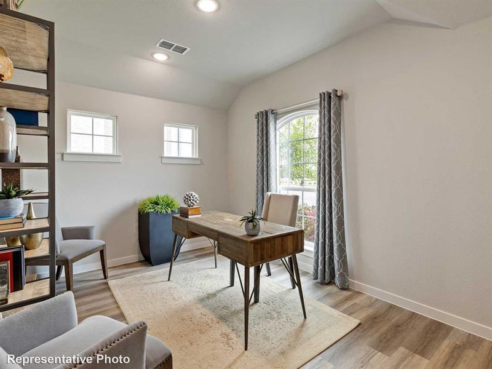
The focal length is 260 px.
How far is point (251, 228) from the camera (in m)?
1.935
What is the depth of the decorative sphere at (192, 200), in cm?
284.2
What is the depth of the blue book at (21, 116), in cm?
150.5
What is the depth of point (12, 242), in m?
1.407
